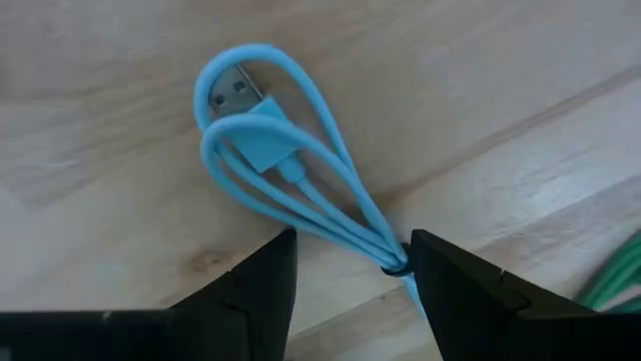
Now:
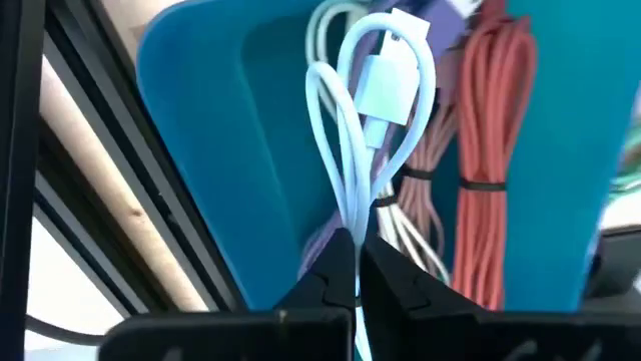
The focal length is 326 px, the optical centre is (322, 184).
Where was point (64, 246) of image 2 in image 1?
out of view
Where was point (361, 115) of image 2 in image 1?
moved
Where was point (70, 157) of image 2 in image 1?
out of view
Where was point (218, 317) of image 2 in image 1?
on the gripper
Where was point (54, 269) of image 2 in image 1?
out of view
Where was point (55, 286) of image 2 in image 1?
out of view
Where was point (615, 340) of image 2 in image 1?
on the gripper
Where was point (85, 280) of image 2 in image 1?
out of view
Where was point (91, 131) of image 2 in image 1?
out of view
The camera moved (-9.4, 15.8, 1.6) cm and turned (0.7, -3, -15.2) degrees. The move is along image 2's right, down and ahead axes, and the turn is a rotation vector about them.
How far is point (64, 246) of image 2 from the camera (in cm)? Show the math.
Match in image 1: out of view, so can't triangulate
Depth ≈ 18.6 cm
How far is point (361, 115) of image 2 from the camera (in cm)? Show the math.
Match in image 1: it moved, so can't triangulate
Depth ≈ 9.3 cm
